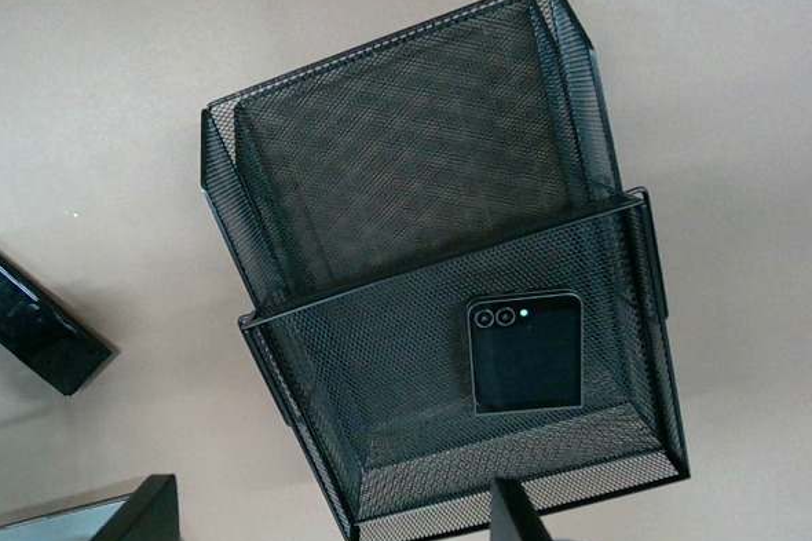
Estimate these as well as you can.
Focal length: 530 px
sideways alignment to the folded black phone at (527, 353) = right: 11.0 centimetres
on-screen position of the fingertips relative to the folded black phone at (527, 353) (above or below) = below
